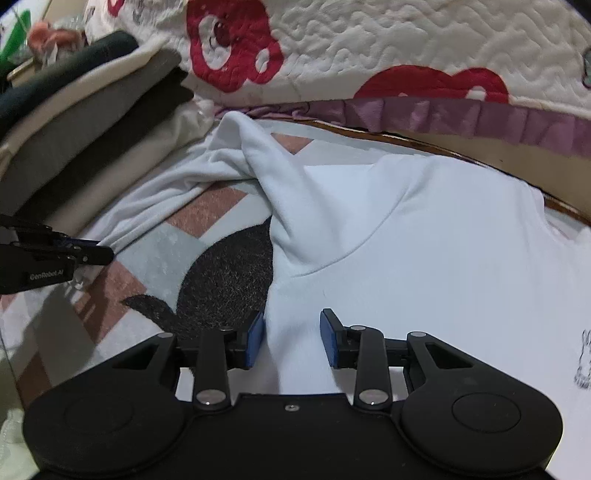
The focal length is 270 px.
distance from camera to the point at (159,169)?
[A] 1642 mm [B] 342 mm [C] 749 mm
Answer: B
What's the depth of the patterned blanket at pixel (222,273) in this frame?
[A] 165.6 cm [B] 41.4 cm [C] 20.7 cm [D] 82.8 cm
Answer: C
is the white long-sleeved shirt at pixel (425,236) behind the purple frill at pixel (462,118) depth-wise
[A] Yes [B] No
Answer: B
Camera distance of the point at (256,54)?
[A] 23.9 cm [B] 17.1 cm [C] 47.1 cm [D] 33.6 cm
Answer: D
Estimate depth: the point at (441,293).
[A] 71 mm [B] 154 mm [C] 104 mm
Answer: B
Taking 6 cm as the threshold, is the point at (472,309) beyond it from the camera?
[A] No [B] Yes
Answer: B
